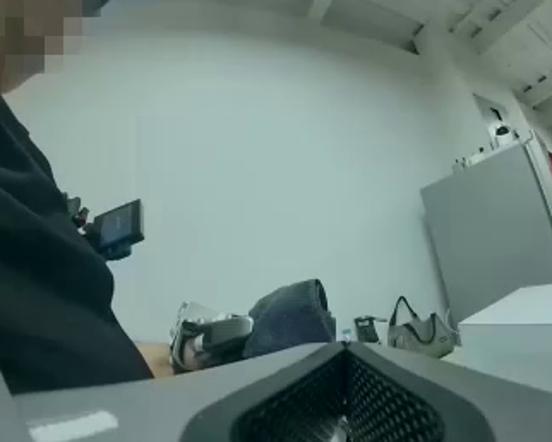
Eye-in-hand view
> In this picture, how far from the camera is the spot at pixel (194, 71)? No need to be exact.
About 45 inches.
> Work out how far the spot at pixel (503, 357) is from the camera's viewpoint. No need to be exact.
About 13 inches.
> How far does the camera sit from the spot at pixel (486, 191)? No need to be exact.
About 30 inches.
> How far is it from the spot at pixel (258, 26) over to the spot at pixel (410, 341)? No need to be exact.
About 69 inches.
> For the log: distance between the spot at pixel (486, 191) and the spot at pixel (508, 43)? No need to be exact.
About 86 inches.
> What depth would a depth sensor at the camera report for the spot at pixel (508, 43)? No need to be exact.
About 59 inches.
